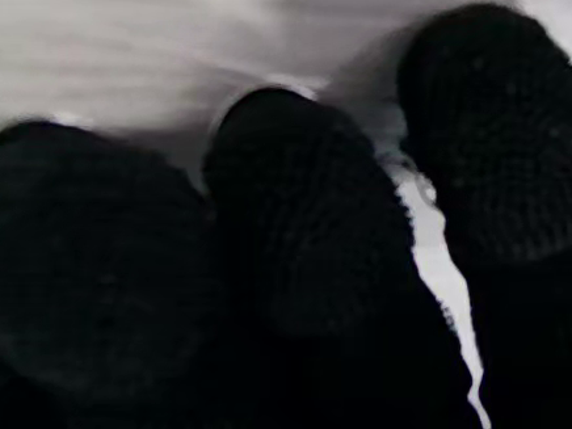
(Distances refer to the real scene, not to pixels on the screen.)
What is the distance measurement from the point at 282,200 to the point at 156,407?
2.4 centimetres

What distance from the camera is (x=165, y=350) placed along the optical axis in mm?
76

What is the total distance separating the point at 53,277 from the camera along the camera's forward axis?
7.4cm

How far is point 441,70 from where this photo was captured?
76mm

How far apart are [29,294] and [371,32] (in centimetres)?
4.1

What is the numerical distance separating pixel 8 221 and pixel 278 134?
0.088 ft

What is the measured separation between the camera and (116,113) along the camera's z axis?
80 millimetres

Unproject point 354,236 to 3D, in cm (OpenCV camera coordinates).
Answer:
(0.8, 0.3, 8.3)

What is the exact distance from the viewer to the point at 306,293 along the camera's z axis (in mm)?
82

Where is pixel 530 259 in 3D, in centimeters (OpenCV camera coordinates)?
(2.8, 0.5, 8.0)

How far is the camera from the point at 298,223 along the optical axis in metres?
0.08

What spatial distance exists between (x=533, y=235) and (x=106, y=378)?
4.6 cm

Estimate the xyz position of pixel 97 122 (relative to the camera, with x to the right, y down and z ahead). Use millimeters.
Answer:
(-19, -10, 81)

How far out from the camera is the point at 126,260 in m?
0.07

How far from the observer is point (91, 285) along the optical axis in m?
0.07

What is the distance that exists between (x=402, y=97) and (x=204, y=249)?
2.8 centimetres

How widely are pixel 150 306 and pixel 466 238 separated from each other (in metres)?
0.03

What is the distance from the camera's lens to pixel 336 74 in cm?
8.3
